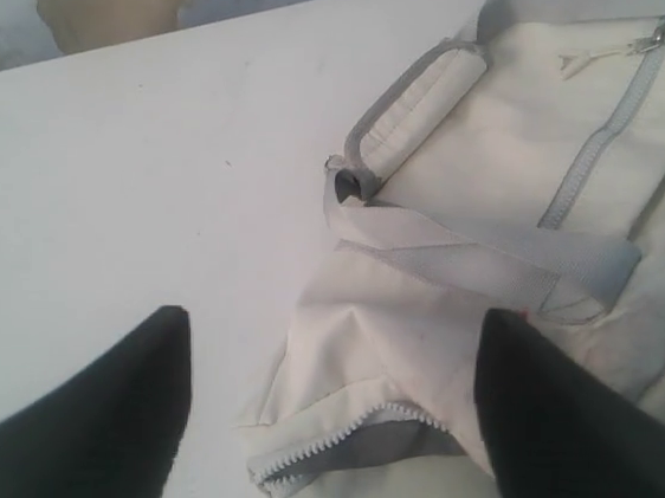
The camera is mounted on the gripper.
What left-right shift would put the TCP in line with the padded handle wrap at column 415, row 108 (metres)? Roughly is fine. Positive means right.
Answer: +0.06
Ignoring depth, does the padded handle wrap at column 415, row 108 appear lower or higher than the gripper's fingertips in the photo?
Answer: higher
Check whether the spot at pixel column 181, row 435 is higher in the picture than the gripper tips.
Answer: no
